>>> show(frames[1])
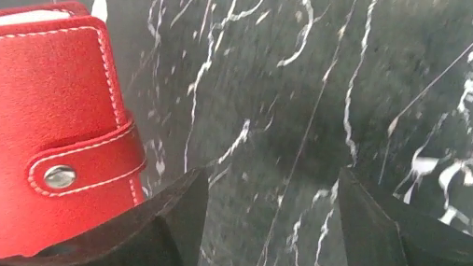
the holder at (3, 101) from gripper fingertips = 9 cm
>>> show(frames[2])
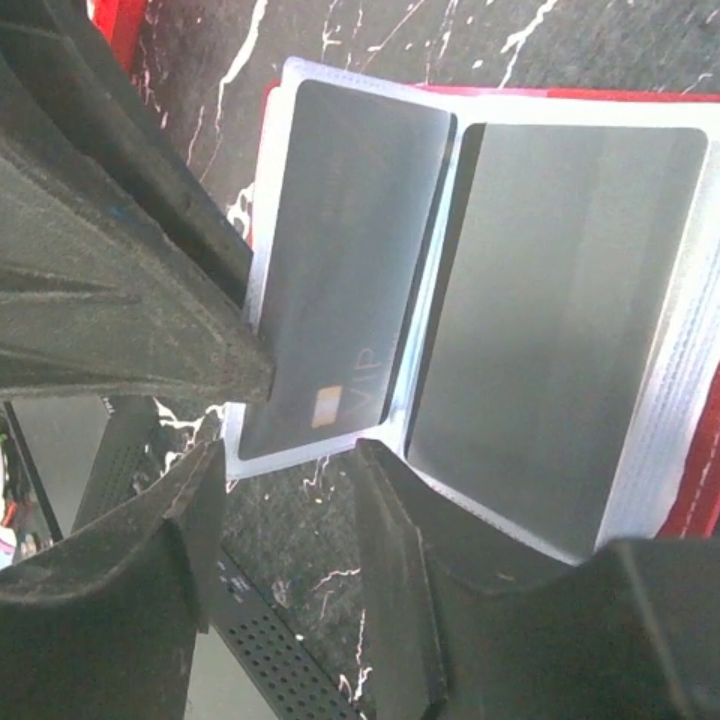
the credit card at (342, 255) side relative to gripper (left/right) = right
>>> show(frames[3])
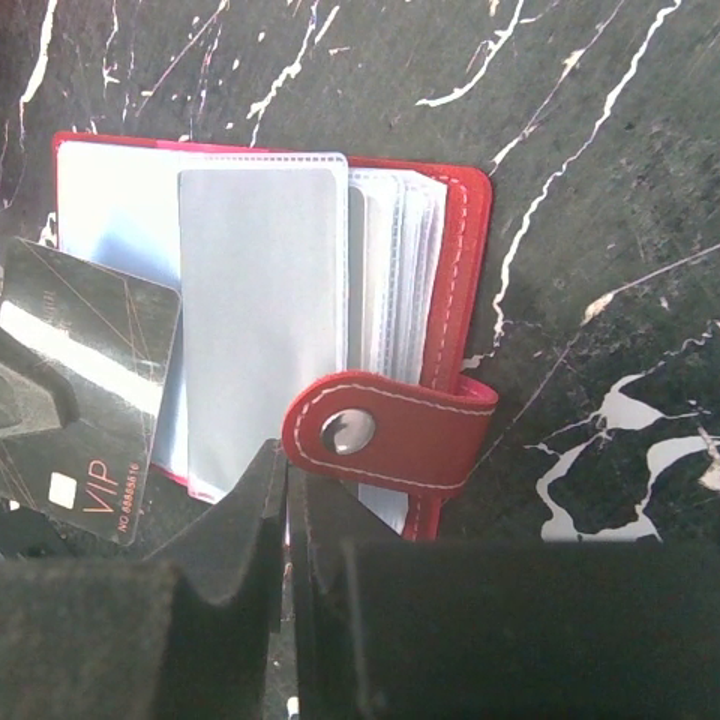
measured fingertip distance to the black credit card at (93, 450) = 8 cm
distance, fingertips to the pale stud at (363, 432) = 3 cm
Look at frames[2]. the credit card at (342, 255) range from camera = 15 cm
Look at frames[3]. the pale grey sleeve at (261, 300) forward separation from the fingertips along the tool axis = 3 cm
